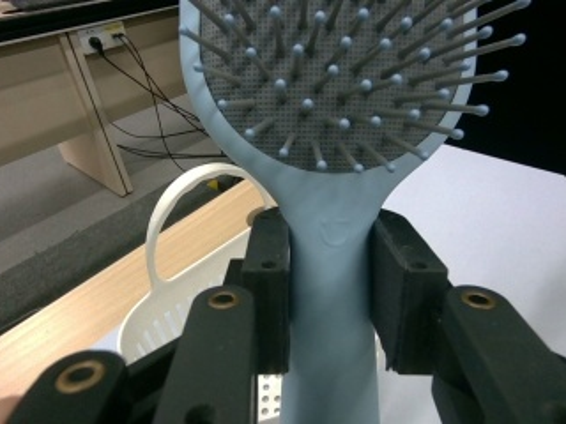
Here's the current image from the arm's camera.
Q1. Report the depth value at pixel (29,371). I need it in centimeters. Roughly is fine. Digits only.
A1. 33

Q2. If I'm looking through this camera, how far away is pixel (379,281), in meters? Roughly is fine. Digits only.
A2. 0.09

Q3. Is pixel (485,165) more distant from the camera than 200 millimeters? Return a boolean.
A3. True

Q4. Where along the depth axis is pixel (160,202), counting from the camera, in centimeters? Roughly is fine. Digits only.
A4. 20

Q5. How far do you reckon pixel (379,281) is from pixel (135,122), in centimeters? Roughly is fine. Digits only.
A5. 254

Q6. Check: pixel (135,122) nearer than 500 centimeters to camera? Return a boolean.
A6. True

